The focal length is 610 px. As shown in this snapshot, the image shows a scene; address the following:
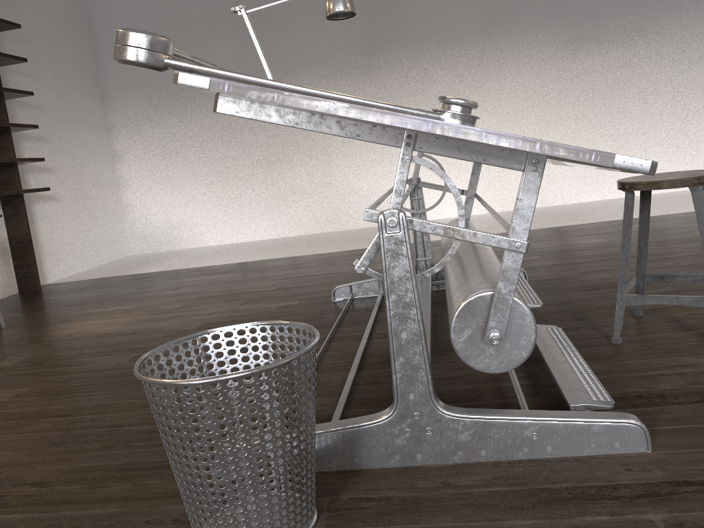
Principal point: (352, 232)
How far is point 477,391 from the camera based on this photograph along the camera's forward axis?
5.71ft

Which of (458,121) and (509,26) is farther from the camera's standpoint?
(509,26)

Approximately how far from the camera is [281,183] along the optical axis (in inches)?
256

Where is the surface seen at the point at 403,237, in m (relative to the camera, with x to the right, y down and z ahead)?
(0.11, 0.01, 1.31)

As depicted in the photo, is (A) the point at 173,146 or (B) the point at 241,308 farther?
(A) the point at 173,146

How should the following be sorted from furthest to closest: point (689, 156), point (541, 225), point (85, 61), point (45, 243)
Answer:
point (85, 61) > point (689, 156) > point (45, 243) > point (541, 225)

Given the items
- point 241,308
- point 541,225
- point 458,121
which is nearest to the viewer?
point 458,121

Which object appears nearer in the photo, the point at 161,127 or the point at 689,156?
the point at 689,156

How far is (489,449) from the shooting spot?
4.41 ft

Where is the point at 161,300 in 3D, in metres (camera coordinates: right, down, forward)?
(-1.18, 0.43, 3.79)

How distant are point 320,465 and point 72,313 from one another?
9.41 ft

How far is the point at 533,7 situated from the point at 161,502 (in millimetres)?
5793

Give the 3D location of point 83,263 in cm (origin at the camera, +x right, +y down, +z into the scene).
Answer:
(-261, 31, 593)

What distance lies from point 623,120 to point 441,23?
2.03 m

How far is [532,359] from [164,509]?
118 centimetres

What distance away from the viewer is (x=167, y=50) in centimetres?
127

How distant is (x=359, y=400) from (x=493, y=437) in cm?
53

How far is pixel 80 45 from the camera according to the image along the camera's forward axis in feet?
20.7

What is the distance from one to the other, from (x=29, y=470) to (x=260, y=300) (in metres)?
1.85

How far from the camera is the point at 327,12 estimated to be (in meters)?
2.21

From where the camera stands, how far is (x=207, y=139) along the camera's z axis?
653 cm

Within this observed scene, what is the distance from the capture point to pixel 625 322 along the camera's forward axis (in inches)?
86.1

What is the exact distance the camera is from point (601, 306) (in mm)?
2418
